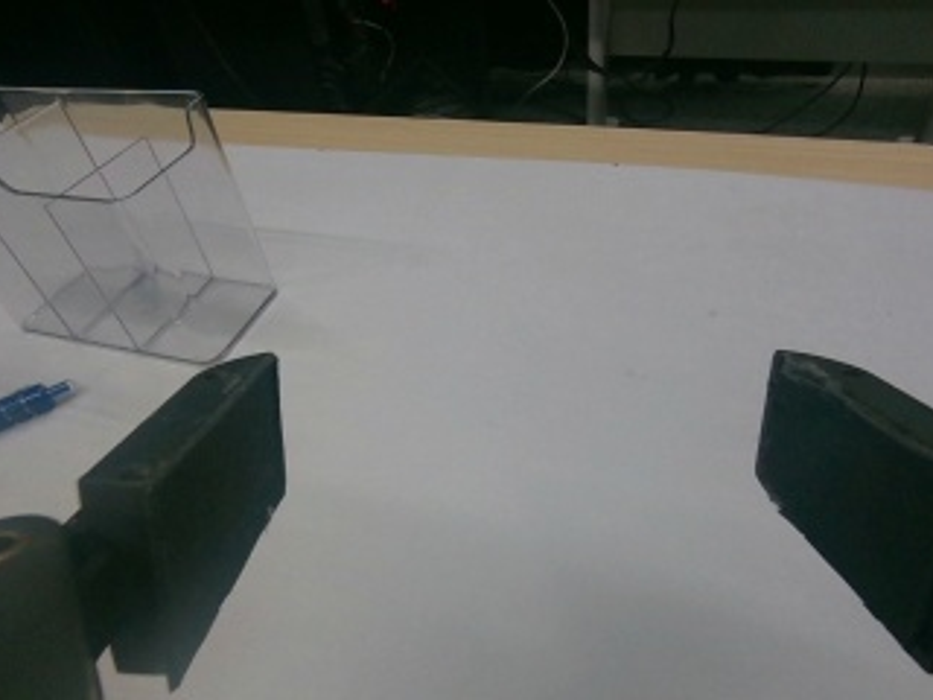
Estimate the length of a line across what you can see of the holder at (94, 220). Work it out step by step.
Actual span ≈ 11.3 cm
Edge pixels: (69, 336), (76, 88)
Apparent span = √((76 - 69)² + (336 - 88)²) = 248 px
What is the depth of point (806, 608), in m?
0.182
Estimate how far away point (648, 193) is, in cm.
34.7
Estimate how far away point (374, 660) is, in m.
0.185
